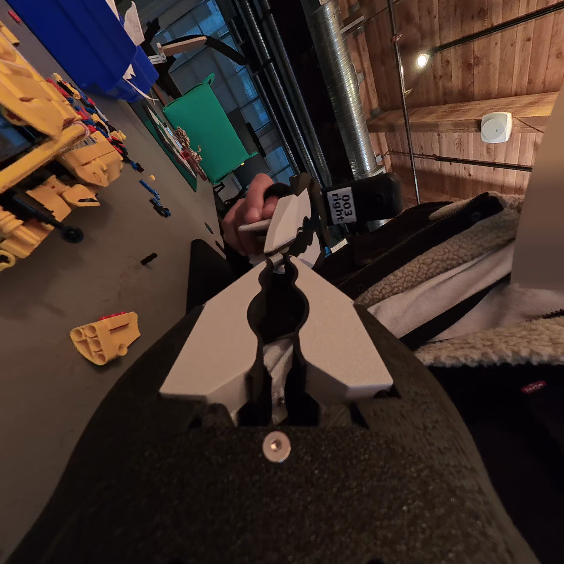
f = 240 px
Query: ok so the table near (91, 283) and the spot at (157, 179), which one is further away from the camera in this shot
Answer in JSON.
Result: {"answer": "spot at (157, 179)"}
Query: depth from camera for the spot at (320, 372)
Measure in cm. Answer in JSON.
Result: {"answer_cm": 6.9}
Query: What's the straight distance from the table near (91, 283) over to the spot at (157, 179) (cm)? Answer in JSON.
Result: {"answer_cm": 34.2}
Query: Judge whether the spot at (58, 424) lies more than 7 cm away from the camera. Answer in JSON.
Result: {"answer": true}
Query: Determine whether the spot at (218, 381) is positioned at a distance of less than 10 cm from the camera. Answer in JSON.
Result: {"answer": true}
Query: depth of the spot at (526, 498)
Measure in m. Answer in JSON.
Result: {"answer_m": 0.140}
